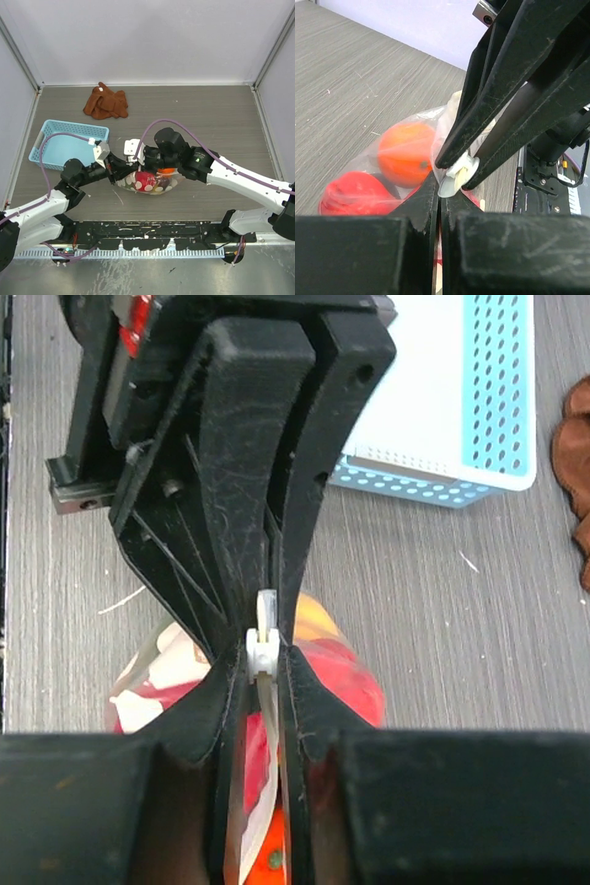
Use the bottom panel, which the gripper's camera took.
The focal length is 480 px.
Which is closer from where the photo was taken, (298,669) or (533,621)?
(298,669)

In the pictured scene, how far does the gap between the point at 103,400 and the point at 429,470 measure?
0.26 meters

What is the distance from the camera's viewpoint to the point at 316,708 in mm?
93

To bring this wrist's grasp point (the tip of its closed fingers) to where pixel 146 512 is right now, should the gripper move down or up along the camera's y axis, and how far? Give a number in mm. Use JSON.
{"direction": "up", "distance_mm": 45}

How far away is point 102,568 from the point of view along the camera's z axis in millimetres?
346

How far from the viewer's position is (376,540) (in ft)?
1.36

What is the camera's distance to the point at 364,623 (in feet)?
1.30

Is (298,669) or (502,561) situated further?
(502,561)

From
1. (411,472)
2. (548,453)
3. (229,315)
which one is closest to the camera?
(229,315)

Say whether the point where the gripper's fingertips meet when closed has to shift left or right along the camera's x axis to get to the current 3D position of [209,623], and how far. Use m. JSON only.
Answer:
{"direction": "left", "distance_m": 0.019}

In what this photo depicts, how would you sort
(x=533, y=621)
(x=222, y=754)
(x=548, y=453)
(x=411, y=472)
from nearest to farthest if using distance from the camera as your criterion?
(x=222, y=754), (x=411, y=472), (x=533, y=621), (x=548, y=453)

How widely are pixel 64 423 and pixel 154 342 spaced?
0.31 metres

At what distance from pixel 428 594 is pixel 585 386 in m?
0.29

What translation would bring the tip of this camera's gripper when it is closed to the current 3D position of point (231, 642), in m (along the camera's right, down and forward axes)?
(-0.011, -0.003, 0.007)

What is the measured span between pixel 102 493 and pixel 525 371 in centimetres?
36.3

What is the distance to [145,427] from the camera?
12.2 cm

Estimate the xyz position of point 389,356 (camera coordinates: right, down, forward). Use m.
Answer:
(0.023, -0.057, 0.119)

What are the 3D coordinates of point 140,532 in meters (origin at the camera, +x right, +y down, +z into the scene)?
(-0.054, -0.020, 0.167)

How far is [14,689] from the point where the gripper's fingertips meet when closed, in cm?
25.0

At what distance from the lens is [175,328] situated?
96mm

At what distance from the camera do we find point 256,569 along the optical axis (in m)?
0.14

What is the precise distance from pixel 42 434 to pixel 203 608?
0.903 ft

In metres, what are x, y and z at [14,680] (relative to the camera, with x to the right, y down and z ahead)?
(-0.191, 0.061, 0.316)

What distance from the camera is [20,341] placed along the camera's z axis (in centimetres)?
36.2

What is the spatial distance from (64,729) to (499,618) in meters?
0.36

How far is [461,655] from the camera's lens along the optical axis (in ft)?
1.36

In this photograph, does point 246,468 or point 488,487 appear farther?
point 488,487
